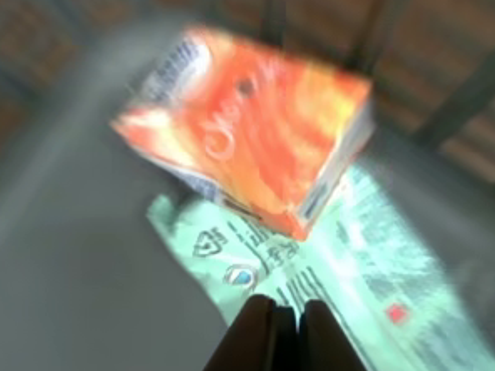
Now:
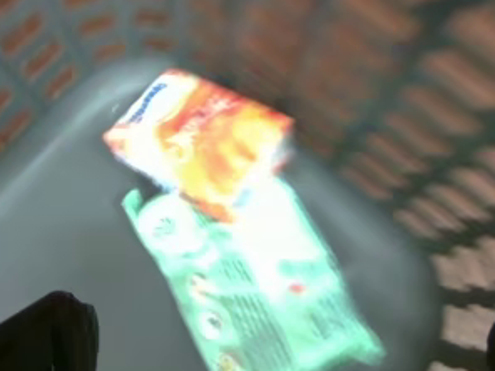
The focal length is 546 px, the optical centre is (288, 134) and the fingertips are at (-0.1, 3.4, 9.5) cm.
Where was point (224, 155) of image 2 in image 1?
[284, 144]
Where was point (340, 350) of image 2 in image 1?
out of view
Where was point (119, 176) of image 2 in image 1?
[141, 176]
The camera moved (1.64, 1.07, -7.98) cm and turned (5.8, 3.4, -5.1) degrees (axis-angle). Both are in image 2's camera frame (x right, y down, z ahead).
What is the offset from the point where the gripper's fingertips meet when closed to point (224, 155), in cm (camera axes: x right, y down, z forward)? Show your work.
Same point in image 1: (284, 144)
Lens distortion: small
Without the rotation = (284, 144) rotated by (-5.8, -3.4, 5.1) degrees = (248, 198)
Shift in y = 198 - 155 = 43 px
Pixels from centre = 198 - 134 = 64 px
Depth = (focal length * move down - pixels from centre * move ahead) / shift = (546 * 1.07 - 64 * (-7.98)) / 43 = (584.22 - (-510.72)) / 43 = 1094.94 / 43 = 25.5 cm
Right of the camera = (x - centre x) * depth / focal length = (224 - 288) * 25.5 / 546 = -3.0 cm
Down from the camera = (y - centre y) * depth / focal length = (155 - 134) * 25.5 / 546 = 1.0 cm
From the fingertips = (right, down, depth) - fingertips = (-3.0, 1.0, 25.5) - (-0.1, 3.4, 9.5) = (-2.9, -2.4, 16.0) cm
Is that point where the fingertips would close? no
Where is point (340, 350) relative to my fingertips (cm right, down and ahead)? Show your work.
Same point in image 1: out of view, so can't triangulate
Depth ~ 26.4 cm
Right of the camera = (x - centre x) * depth / focal length = (340 - 288) * 26.4 / 546 = 2.5 cm
Down from the camera = (y - centre y) * depth / focal length = (350 - 134) * 26.4 / 546 = 10.4 cm
From the fingertips = (right, down, depth) - fingertips = (2.5, 10.4, 26.4) - (-0.1, 3.4, 9.5) = (2.6, 7.0, 16.9) cm
Is that point where the fingertips would close? no
